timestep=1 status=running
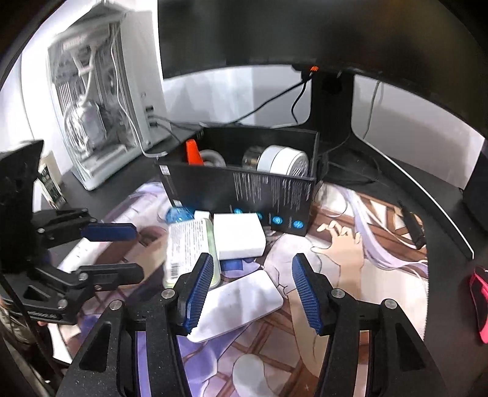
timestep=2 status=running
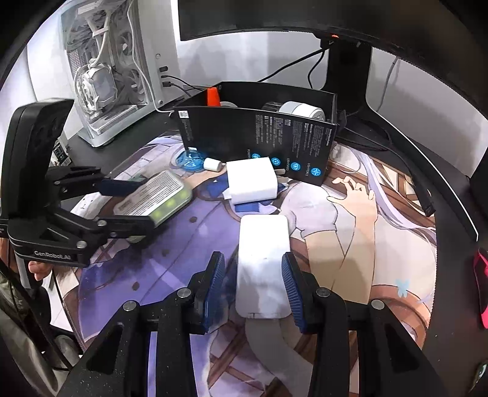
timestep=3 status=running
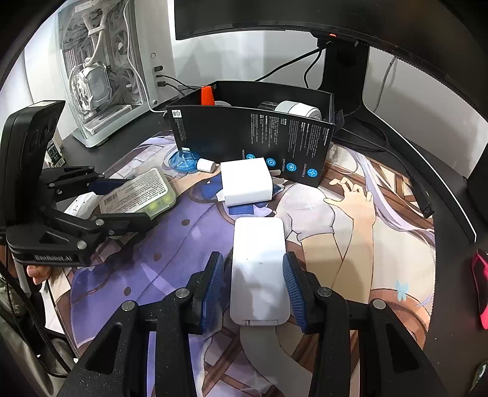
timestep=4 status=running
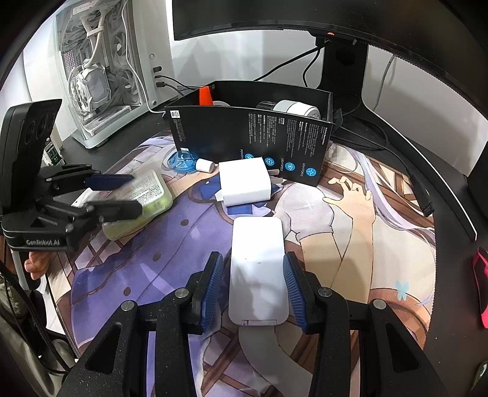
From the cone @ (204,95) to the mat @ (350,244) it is 7.9 inches.
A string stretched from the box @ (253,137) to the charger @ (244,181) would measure 1.8 inches.
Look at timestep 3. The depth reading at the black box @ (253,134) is 6.5 inches.
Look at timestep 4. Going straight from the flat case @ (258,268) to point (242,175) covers 3.1 inches.
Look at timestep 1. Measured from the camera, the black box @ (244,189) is 6.9 inches away.
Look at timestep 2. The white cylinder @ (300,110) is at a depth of 7.4 inches.
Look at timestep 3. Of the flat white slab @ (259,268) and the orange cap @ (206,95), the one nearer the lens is the flat white slab.
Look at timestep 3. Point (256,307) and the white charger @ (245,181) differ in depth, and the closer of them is point (256,307).
